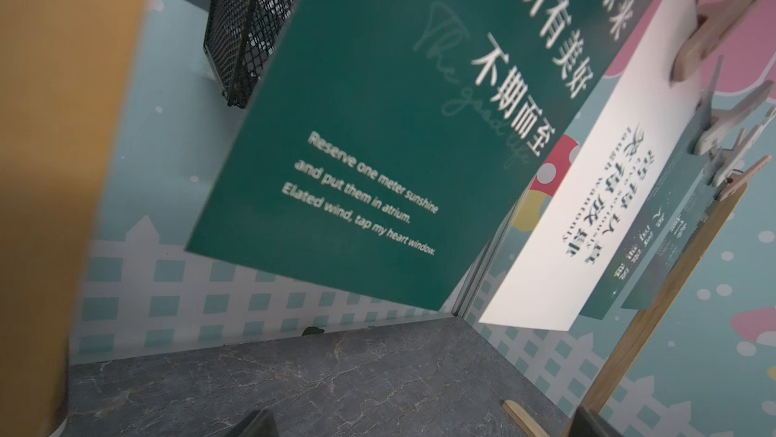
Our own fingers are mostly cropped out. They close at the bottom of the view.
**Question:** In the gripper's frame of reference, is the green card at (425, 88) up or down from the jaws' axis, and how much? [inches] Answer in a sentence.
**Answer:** For the arm to point straight at the green card at (425, 88), its up/down shift in the tool frame is 3 in up.

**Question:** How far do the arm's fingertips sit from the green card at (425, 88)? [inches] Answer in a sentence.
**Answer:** The distance separating the green card at (425, 88) from the fingertips is 4 in.

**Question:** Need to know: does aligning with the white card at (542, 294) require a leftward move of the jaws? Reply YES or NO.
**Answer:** NO

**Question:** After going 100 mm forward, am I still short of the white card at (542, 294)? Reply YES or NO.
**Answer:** NO

